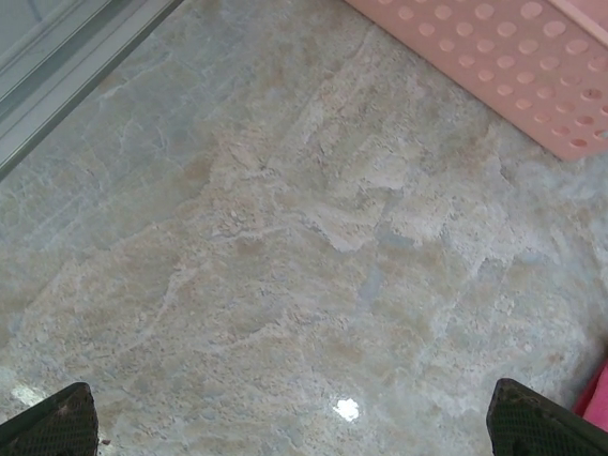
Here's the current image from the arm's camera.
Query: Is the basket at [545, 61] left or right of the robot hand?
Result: right
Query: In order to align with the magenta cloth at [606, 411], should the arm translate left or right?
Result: right
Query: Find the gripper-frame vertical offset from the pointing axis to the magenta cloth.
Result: down 118 mm
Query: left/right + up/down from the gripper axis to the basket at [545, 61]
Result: right 132 mm and up 68 mm
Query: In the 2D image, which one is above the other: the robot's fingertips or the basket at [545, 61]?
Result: the basket at [545, 61]
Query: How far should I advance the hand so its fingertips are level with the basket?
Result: 171 mm
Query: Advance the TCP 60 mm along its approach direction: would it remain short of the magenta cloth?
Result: yep
